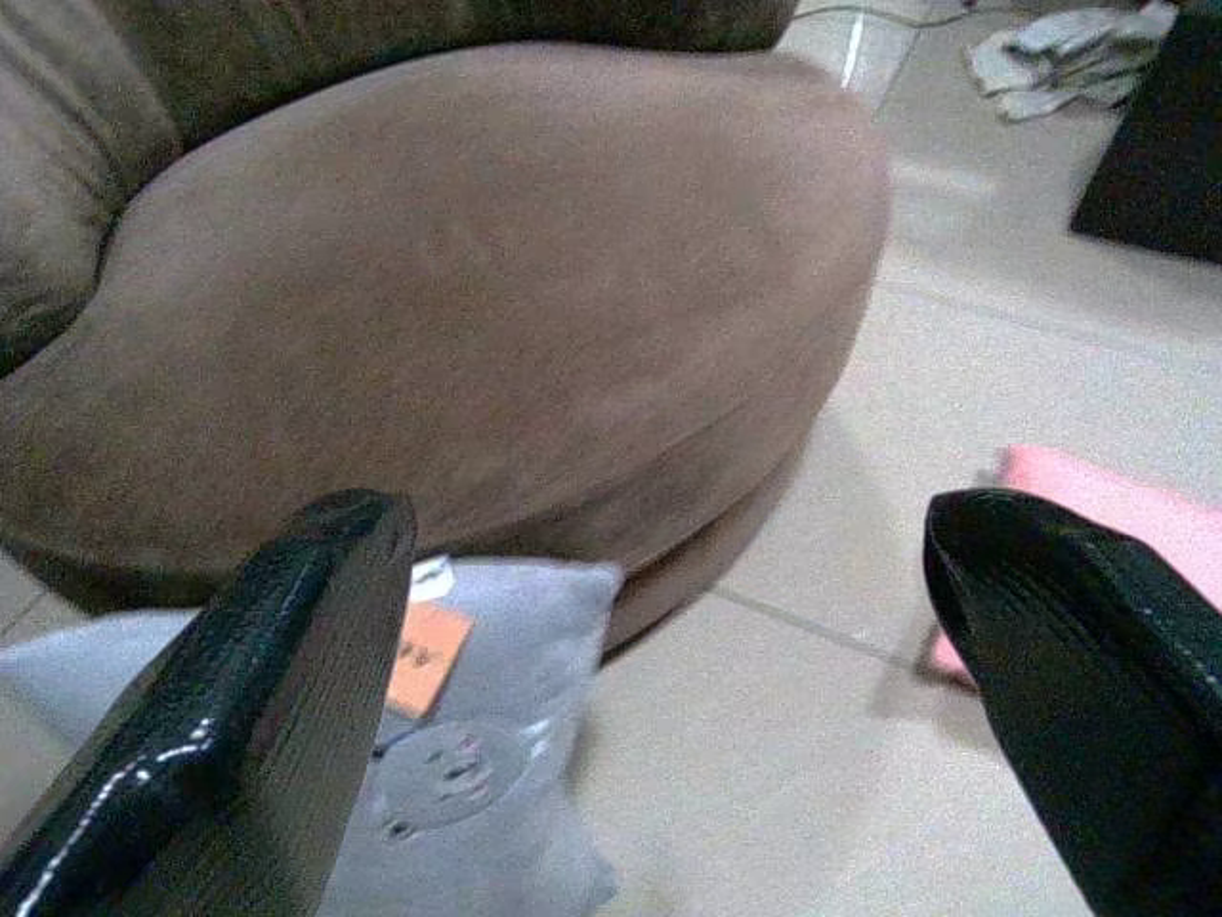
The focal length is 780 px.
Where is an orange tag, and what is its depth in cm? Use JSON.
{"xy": [430, 640], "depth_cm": 35.8}
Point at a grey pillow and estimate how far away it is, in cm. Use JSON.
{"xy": [464, 826], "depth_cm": 39.5}
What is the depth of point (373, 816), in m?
0.369
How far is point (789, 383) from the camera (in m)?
0.534
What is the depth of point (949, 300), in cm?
102.3
